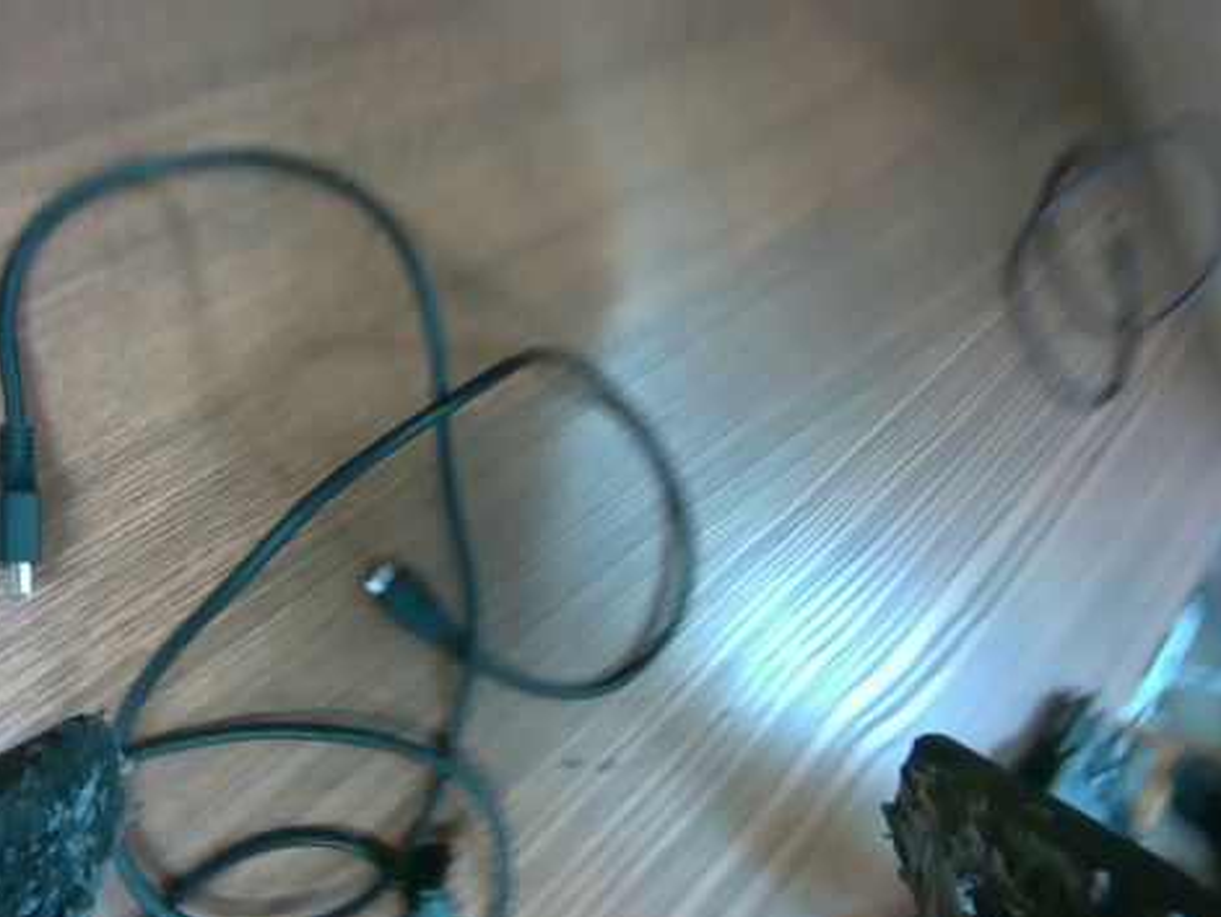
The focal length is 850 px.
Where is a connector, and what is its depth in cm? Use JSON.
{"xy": [14, 523], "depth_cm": 24.1}
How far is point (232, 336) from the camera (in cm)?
29.4
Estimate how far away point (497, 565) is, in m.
0.34
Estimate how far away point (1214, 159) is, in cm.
65.5
